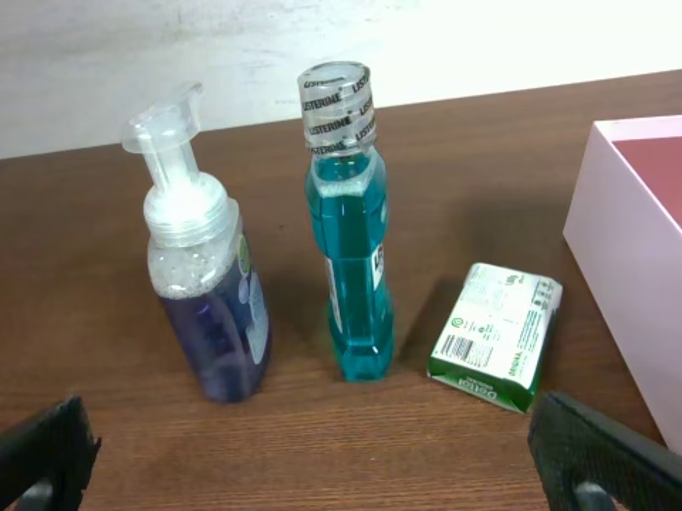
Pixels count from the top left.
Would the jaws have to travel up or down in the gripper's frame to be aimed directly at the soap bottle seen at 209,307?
Shift down.
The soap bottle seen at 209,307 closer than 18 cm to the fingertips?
Yes.
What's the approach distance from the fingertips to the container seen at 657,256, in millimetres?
Roughly 136 mm ahead of the tips.
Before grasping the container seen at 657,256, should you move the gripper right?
Yes.
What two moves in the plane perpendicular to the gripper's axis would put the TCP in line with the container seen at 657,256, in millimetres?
You'd move 171 mm to the right and 29 mm down.
